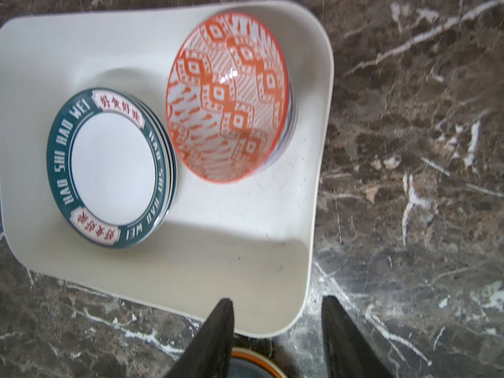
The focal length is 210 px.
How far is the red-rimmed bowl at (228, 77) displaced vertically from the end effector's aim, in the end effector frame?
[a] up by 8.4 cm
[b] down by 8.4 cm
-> [a] up by 8.4 cm
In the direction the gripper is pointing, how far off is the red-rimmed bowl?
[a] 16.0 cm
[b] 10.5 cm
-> [a] 16.0 cm
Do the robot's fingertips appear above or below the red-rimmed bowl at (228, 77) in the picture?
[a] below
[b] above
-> [a] below
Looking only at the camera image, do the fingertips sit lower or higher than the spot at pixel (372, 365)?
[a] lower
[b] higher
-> [b] higher
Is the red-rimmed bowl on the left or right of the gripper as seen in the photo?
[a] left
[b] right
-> [a] left
